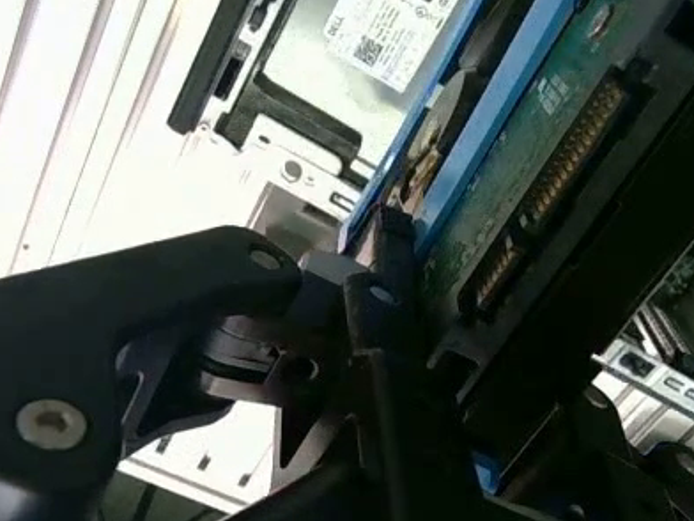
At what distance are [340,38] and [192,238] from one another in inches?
8.71

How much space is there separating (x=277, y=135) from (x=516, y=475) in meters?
0.227

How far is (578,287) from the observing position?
110 mm

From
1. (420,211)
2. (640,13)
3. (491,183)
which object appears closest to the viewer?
(640,13)

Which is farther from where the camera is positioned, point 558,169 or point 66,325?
point 558,169

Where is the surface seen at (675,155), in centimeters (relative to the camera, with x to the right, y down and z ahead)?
(4.8, -1.5, 10.1)

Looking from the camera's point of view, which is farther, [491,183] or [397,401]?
[491,183]

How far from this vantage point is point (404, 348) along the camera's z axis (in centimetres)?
10.8

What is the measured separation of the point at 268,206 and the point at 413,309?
1.314 feet

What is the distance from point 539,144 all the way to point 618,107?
0.019 m

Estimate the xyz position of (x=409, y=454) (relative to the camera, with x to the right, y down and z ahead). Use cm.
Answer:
(0.7, 2.2, 8.0)

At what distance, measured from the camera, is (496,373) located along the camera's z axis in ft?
0.384

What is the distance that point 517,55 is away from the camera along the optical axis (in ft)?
0.460

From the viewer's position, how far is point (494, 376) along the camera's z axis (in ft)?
0.384

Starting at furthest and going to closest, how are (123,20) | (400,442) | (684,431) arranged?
(684,431), (123,20), (400,442)

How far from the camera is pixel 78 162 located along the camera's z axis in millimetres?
516

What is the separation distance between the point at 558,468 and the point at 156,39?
433 millimetres

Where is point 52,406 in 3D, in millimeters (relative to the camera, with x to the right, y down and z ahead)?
(-29, 15, 72)

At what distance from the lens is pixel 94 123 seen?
50.2 cm

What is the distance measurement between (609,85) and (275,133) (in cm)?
22.8

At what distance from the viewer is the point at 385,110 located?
323 mm

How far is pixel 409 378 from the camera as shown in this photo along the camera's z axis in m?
0.094
